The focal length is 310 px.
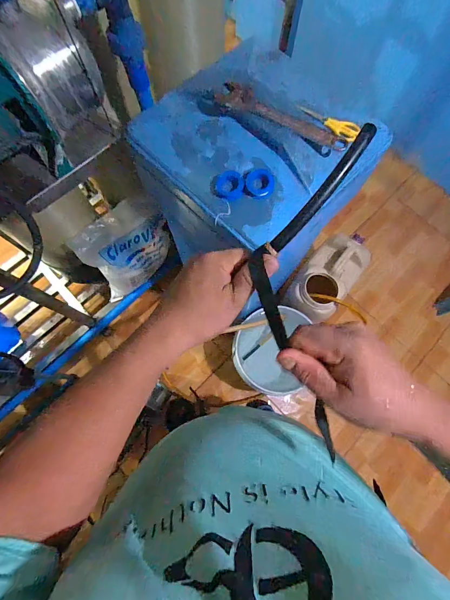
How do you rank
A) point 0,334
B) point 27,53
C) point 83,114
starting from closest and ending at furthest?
1. point 27,53
2. point 83,114
3. point 0,334

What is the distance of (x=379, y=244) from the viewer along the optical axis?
1.449 m

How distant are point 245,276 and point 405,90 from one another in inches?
64.69

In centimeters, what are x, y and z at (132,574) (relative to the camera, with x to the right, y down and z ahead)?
(-5.9, 17.5, 19.5)

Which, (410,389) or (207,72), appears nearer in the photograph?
(410,389)

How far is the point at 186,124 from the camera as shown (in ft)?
1.855

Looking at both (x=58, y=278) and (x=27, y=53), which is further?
(x=58, y=278)

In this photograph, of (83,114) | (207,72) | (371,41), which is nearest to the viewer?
(83,114)

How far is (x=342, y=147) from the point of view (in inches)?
19.70

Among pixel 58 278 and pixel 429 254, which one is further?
pixel 429 254

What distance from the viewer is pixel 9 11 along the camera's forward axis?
0.404m

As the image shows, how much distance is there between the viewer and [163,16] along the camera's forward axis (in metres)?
0.708

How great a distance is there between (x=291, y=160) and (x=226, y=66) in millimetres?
267

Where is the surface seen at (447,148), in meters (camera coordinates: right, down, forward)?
(1.020, -0.695, 1.401)

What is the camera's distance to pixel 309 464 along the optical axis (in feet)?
0.959

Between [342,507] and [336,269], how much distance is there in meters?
0.837

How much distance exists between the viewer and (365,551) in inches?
7.68

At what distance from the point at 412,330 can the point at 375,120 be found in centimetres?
104.3

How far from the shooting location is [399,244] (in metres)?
1.418

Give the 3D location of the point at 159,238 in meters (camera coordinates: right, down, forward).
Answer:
(-0.225, -0.214, 1.057)

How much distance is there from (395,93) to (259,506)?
1779 millimetres

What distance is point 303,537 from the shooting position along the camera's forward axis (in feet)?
0.687
